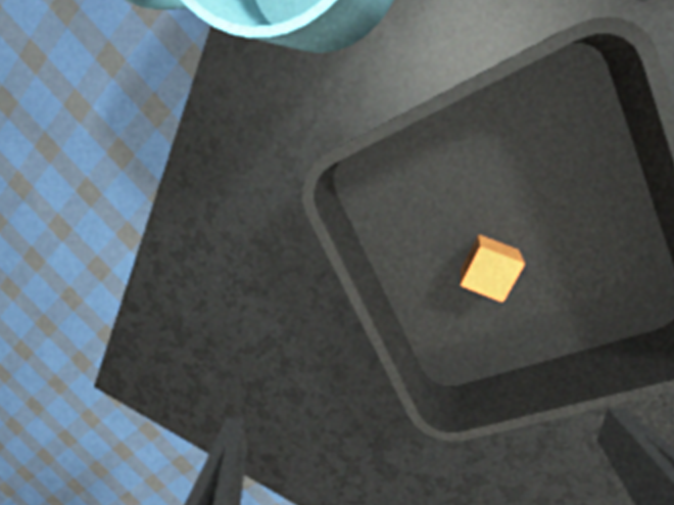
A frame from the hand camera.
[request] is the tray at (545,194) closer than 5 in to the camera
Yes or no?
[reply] No.
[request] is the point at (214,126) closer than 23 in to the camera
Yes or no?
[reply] Yes.
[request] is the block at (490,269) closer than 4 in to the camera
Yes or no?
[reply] No.
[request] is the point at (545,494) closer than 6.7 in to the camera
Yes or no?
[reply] No.
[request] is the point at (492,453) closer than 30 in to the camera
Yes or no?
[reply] Yes.
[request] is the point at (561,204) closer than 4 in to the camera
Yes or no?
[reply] No.
